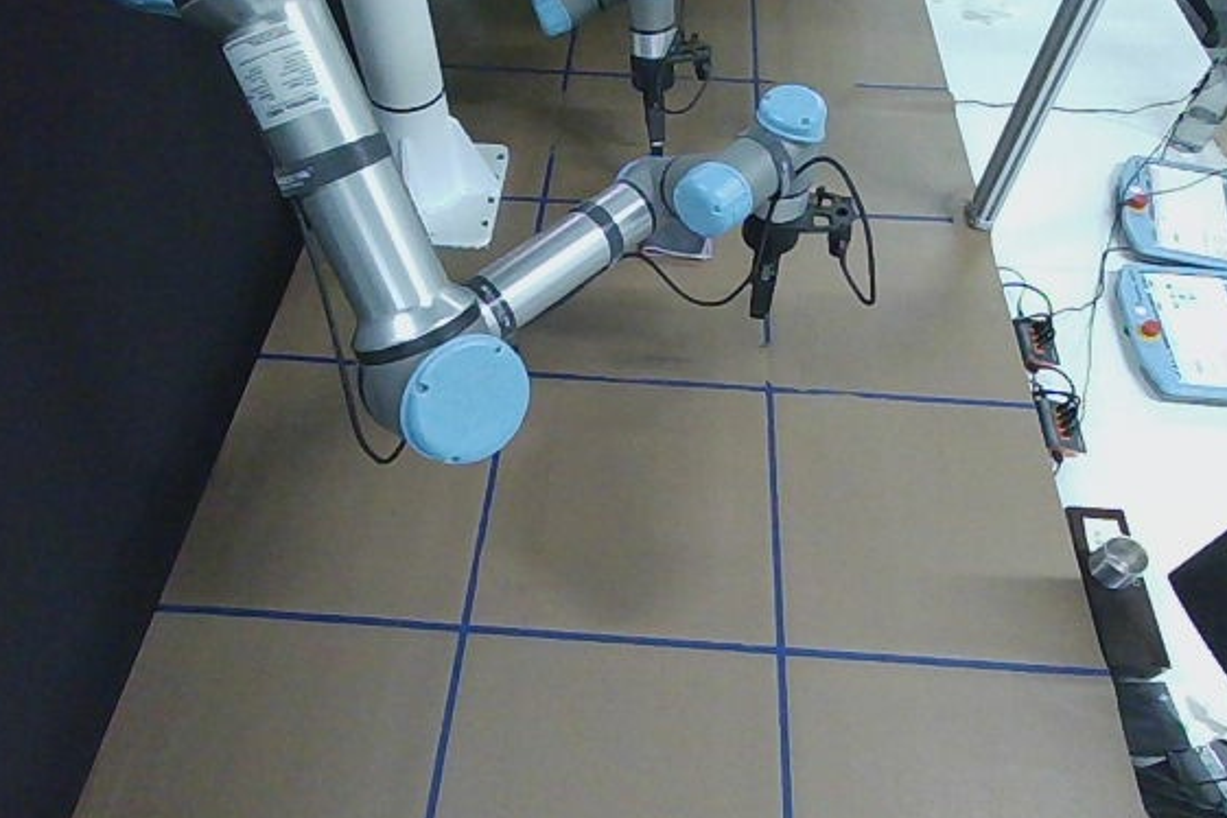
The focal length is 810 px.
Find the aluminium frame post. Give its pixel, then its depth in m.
(1068, 47), 1.142 m
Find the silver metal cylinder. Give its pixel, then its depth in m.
(1120, 561), 1.094 m
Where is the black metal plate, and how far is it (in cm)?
(1131, 637), 105.5 cm
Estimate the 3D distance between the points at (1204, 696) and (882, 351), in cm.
62.5
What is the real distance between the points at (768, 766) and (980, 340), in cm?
75.4
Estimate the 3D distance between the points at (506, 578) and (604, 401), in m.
0.31
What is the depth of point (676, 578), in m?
1.06
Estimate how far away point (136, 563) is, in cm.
114.7
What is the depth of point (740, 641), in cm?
101.4
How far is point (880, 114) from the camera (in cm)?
163.5
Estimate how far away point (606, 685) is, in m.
0.98
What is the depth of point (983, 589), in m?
1.05
